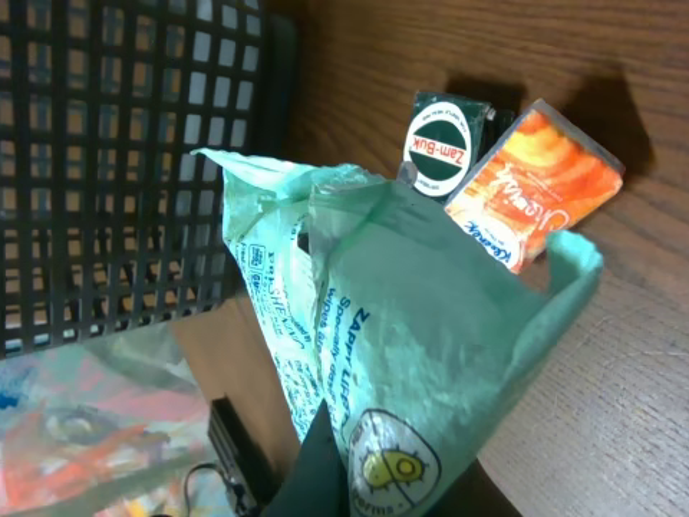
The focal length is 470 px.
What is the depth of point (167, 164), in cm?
41.5
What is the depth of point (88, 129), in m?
0.362
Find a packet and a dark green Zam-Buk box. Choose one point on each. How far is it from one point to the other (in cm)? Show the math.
Packet: pixel (547, 177), depth ≈ 20.8 cm
Dark green Zam-Buk box: pixel (454, 129), depth ≈ 26.7 cm
Offset across the image ≈ 4.8 cm
Depth offset = 26.7 − 20.8 = 5.9 cm
Total distance = √(offset across the image² + depth offset²) = √(4.8² + 5.9²) = 7.6 cm
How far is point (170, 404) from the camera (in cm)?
104.2
